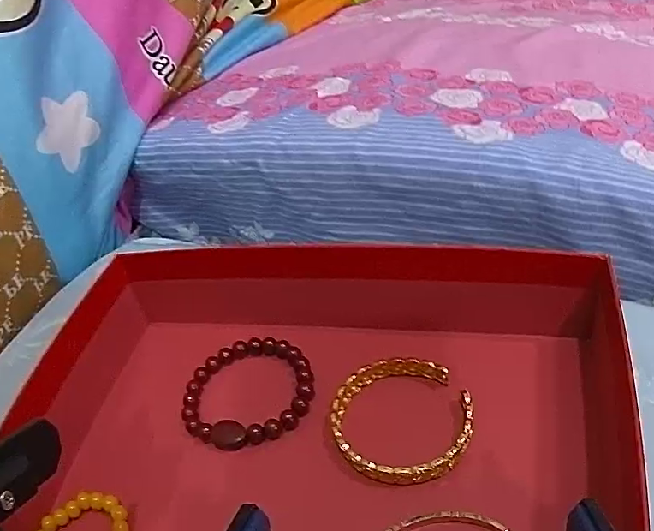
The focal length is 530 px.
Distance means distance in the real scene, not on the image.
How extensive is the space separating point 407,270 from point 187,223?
0.259 metres

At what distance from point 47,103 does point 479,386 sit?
35.2cm

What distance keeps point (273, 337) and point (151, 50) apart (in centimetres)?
33.2

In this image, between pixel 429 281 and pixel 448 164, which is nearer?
pixel 429 281

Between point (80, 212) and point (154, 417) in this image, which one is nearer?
point (154, 417)

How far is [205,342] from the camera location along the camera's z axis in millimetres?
269

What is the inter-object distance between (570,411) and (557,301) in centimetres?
4.8

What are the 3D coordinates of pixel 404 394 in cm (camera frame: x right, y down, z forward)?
(3.2, 5.4, 21.7)

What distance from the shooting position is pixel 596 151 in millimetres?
286

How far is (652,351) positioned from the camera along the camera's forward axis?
0.204 m

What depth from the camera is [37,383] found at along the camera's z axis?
211mm

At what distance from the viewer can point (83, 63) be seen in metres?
0.373

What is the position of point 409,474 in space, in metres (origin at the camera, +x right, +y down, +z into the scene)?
(0.029, 0.076, 0.181)

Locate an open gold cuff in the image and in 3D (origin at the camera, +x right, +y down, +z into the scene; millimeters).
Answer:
[404,431], at (30, 66, 203)

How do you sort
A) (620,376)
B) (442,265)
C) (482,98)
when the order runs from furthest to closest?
(482,98) → (442,265) → (620,376)

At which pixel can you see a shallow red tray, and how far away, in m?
[621,403], 0.147 m

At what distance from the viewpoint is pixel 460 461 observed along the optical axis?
7.32 inches

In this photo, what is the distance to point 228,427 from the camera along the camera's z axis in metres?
0.217

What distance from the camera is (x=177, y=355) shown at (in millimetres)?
267

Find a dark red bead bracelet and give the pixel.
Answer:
(246, 394)
